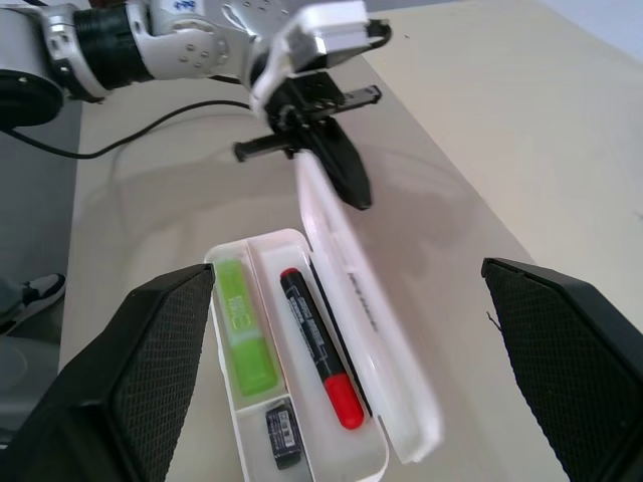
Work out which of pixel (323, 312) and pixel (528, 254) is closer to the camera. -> pixel (323, 312)
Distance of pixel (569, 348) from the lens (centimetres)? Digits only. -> 6.9
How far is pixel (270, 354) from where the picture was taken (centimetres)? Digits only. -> 28.1
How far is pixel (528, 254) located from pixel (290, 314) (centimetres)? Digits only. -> 22.2
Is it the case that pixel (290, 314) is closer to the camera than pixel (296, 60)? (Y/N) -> N
